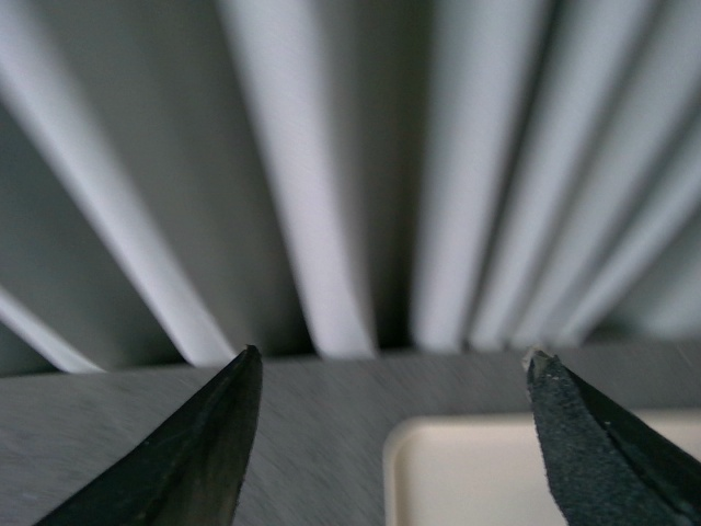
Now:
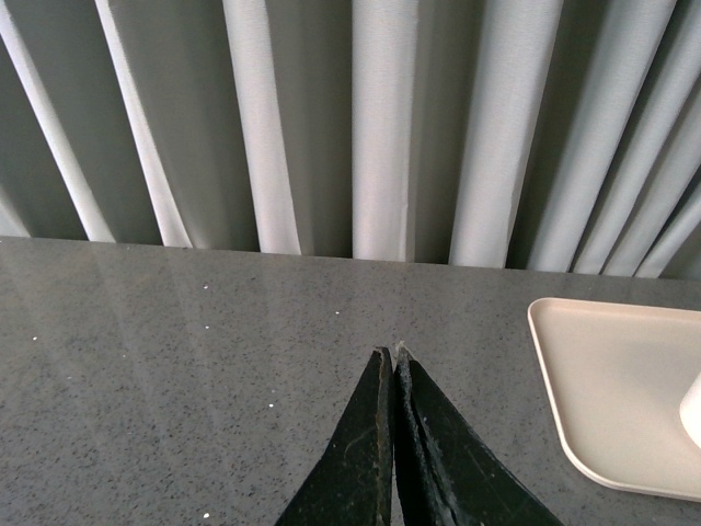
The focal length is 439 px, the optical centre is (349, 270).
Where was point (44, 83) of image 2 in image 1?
out of view
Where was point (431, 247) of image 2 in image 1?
[277, 334]
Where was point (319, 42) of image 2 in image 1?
out of view
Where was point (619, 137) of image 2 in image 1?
[494, 216]
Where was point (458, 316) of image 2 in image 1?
[299, 476]
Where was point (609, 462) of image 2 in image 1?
out of view
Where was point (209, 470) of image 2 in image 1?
out of view
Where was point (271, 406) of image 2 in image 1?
out of view
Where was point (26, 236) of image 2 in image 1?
out of view
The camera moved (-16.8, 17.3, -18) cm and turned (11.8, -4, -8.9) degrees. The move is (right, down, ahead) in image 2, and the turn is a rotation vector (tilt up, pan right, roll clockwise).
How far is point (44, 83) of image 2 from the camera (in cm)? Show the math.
In image 1: out of view, so can't triangulate
Depth by eye ≈ 47.7 cm
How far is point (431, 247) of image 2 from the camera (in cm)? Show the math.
In image 1: (277, 334)
Lens distortion: small
Without the rotation = (277, 334) rotated by (-11.8, 4, 8.9) degrees = (289, 419)
Shift in y = 419 - 247 = 172 px
Pixels from centre = 419 - 270 = 149 px
Depth = (focal length × move down - pixels from centre × move ahead) / shift = (439 × 17.3 - 149 × (-18)) / 172 = (7594.7 - (-2682)) / 172 = 10276.7 / 172 = 59.7 cm
